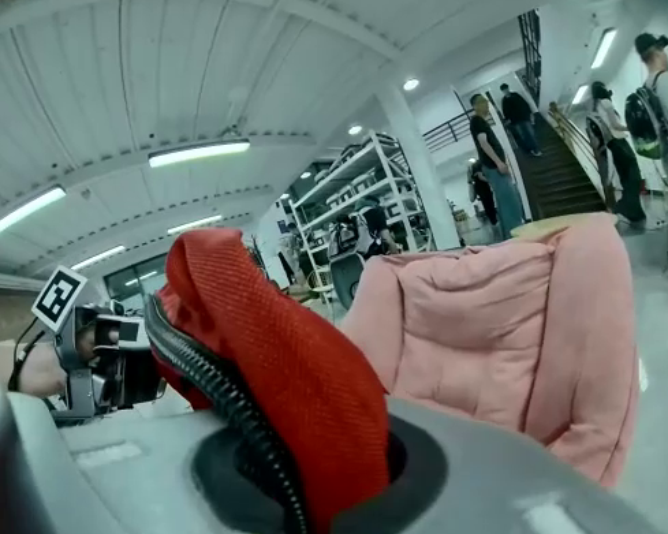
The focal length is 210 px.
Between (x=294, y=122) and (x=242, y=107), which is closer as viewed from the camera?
(x=242, y=107)

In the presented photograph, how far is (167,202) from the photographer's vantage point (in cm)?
317.2

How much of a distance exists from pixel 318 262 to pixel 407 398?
327.9 centimetres

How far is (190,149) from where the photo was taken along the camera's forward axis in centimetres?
185.4

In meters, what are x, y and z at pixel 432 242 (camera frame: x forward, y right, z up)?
(2.484, 1.224, 0.319)

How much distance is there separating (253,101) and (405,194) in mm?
2106

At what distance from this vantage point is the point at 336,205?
119.20 inches

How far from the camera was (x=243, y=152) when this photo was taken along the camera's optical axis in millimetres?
2954

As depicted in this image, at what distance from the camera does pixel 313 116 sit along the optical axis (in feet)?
9.26

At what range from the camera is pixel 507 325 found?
33.6cm

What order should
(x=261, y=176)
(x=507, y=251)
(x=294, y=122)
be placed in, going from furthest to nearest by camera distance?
(x=261, y=176)
(x=294, y=122)
(x=507, y=251)

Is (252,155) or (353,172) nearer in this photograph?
(353,172)

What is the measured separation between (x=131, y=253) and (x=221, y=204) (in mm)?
2308

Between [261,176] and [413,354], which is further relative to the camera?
[261,176]

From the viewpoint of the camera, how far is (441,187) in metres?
2.32

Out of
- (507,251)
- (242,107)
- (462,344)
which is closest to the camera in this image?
(507,251)

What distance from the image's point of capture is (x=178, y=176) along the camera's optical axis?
2.68 metres

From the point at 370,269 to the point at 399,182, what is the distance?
6.627ft

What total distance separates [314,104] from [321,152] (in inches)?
43.46

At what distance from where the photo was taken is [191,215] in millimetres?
3730

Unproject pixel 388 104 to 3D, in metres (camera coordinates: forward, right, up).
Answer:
(2.265, 0.699, 2.051)

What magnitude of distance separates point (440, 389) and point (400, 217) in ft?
6.69

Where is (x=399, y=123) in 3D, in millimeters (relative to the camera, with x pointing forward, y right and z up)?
(2276, 811, 1768)
